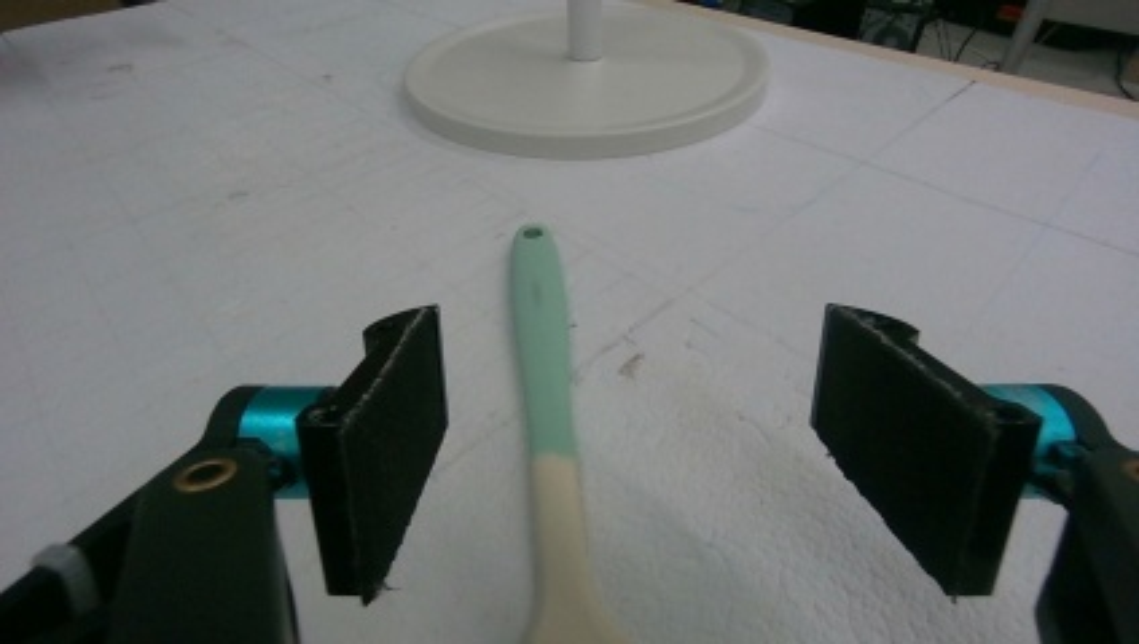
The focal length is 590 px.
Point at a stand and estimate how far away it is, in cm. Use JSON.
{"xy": [586, 81], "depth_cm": 30.5}
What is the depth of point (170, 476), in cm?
6.2
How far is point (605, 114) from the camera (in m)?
0.273
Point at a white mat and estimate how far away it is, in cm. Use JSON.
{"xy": [202, 242], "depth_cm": 23.0}
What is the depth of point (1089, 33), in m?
1.953
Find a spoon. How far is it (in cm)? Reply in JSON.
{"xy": [546, 390], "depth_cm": 16.3}
